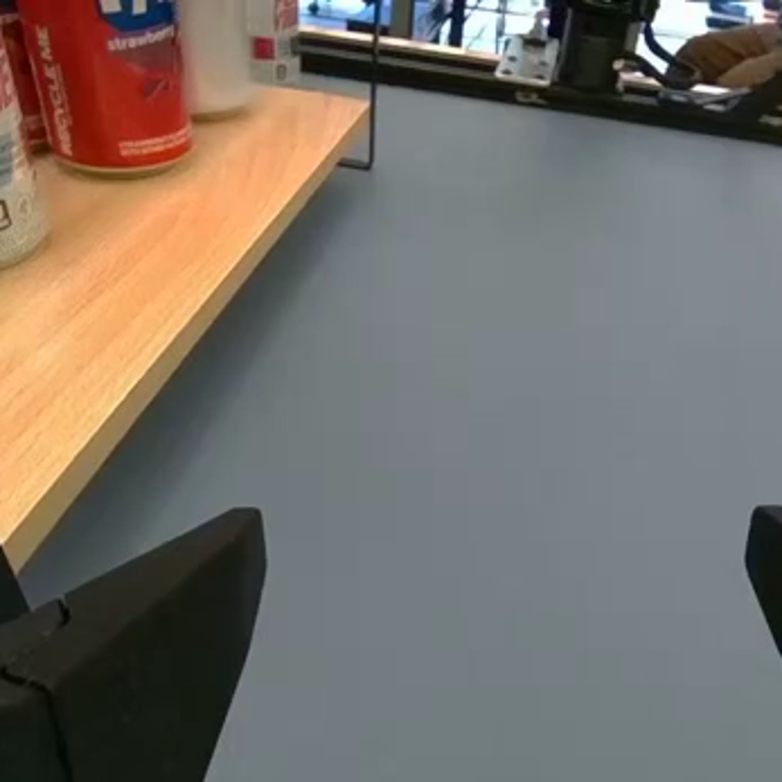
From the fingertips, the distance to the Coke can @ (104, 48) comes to 0.316 m.
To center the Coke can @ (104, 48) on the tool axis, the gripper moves 0.158 m left and 0.098 m up.
